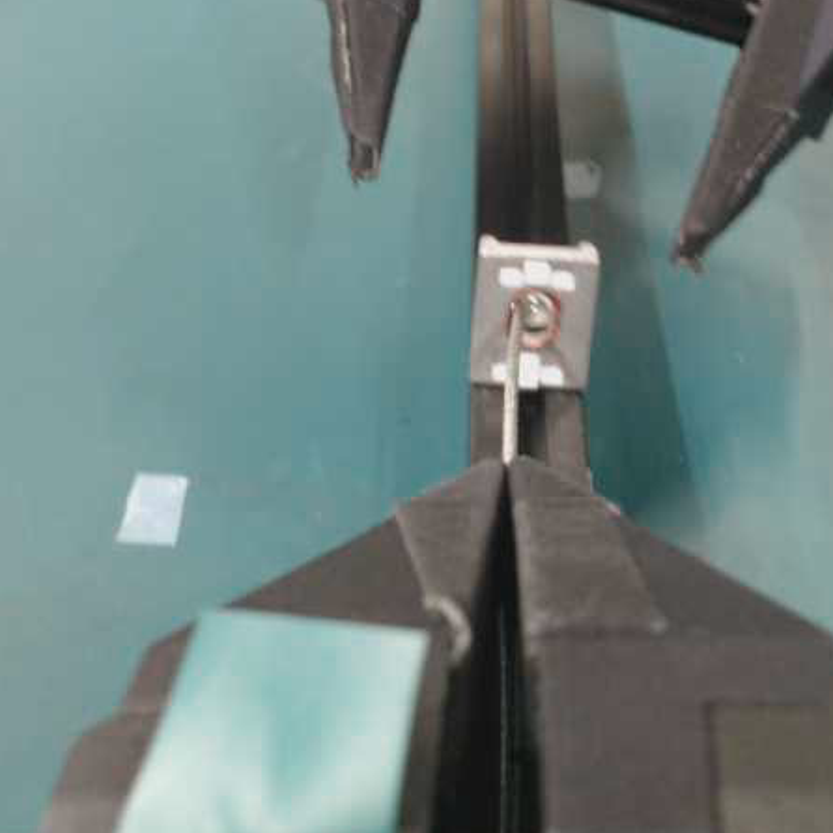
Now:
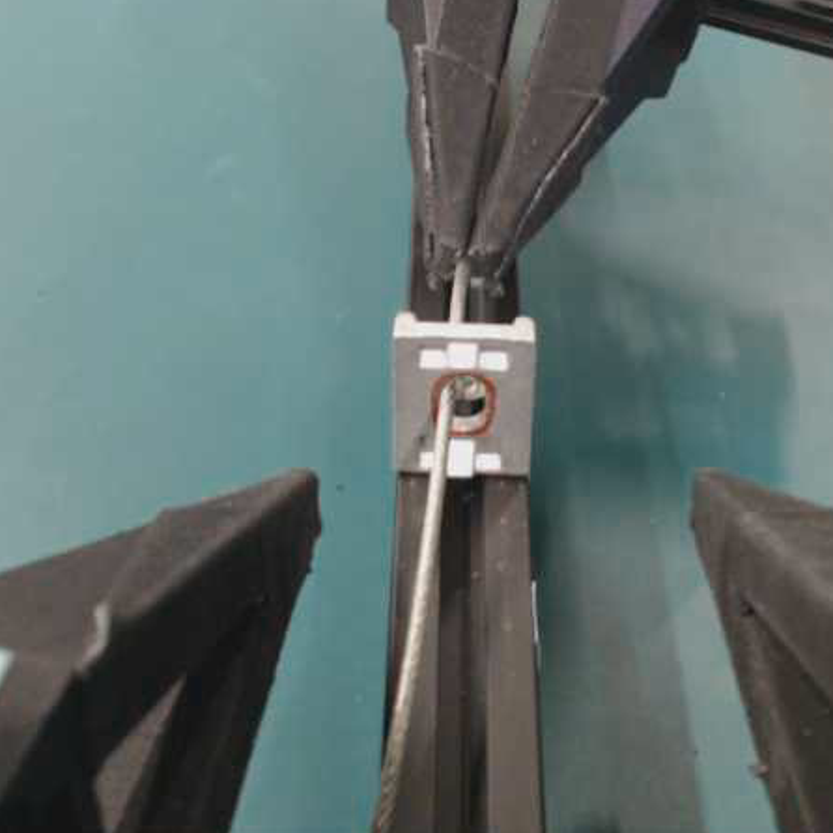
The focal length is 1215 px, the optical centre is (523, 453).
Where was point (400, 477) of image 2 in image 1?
[474, 389]
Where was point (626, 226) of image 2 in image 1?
[652, 211]
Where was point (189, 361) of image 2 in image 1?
[262, 309]
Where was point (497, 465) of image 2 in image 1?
[559, 378]
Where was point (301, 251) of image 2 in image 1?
[359, 221]
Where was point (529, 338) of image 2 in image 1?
[593, 260]
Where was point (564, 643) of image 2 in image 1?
hidden
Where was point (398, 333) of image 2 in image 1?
[484, 252]
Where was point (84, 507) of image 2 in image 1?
[175, 427]
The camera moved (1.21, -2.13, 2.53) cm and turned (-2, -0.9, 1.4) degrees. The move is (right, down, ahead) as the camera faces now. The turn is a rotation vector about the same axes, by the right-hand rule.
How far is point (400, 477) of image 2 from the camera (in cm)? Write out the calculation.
Same point in image 1: (474, 389)
Lens distortion: small
Corrected for the turn = (474, 389) rotated by (2, 0.9, -1.4) degrees = (491, 347)
Disparity in y = 347 - 477 = -130 px
Pixels from centre = 347 - 453 = -106 px
Depth = (focal length * move down - pixels from centre * move ahead) / disparity = (1215 * (-2.13) - (-106) * 2.53) / (-130) = (-2587.95 - (-268.18)) / (-130) = -2319.77 / (-130) = 17.8 cm
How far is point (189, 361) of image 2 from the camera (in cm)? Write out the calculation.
Same point in image 1: (262, 309)
Lens distortion: small
Corrected for the turn = (262, 309) rotated by (2, 0.9, -1.4) degrees = (277, 273)
Disparity in x = 277 - 189 = 88 px
Pixels from centre = 277 - 523 = -246 px
Depth = (focal length * move right - pixels from centre * move ahead) / disparity = (1215 * 1.21 - (-246) * 2.53) / 88 = (1470.15 - (-622.38)) / 88 = 2092.53 / 88 = 23.8 cm
